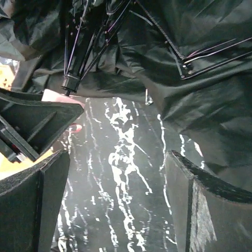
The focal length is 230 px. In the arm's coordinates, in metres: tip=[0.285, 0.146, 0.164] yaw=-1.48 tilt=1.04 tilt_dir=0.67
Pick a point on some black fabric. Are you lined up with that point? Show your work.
Black fabric: pixel (246, 78)
Where the gripper would land, going straight down: (208, 136)
Error right in the image ~ 0.039 m
Error up in the image ~ 0.062 m
Image right, in the arm's axes = (cos(yaw), sin(yaw)) = (cos(-1.48), sin(-1.48)) = (0.091, -0.996)
Image up, in the arm's axes = (-sin(yaw), cos(yaw)) = (0.996, 0.091)
Move = error right * image right + error up * image up = 0.039 * (0.091, -0.996) + 0.062 * (0.996, 0.091) = (0.065, -0.033) m
New position = tip + move = (0.285, 0.146) + (0.065, -0.033) = (0.350, 0.113) m
Length of the move = sqrt(0.065**2 + (-0.033)**2) = 0.073 m
Lined up (within 0.02 m)? 0.073 >= 0.02, so no
